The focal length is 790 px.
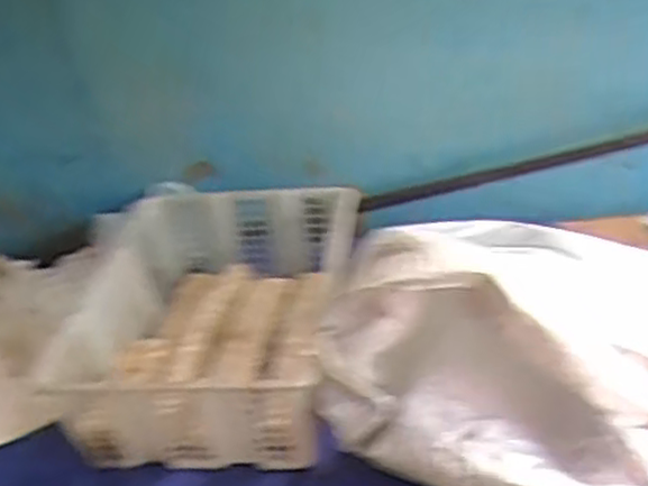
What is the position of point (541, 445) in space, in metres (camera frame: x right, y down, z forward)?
(0.236, 0.219, 0.858)

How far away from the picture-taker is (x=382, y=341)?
91.4cm

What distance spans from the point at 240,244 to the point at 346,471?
48.5 cm

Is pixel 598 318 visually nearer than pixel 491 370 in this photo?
No

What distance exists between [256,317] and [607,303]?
509 millimetres

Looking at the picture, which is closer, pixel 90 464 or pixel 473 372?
pixel 473 372

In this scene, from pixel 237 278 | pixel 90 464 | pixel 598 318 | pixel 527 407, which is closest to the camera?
pixel 527 407

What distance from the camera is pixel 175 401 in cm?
92.5

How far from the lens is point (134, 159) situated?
4.448ft

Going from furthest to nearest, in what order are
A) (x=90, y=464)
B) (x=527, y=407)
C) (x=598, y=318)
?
(x=598, y=318) → (x=90, y=464) → (x=527, y=407)

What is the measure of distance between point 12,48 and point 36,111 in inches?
4.49

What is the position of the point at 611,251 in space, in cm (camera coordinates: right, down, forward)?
(42.1, 1.3, 116.2)

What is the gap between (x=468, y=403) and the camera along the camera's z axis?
893 millimetres

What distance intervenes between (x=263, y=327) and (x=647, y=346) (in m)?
0.573

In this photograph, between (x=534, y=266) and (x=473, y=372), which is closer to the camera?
(x=473, y=372)

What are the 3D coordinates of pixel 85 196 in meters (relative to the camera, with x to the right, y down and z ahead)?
(-0.436, -0.084, 1.449)

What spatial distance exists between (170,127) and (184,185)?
0.566 ft

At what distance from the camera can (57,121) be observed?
1.304 metres

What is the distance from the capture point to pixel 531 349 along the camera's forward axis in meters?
0.839

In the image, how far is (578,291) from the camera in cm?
110.5

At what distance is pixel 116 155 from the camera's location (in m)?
1.344

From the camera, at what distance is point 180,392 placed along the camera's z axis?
91.2 cm

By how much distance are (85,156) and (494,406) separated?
826 millimetres
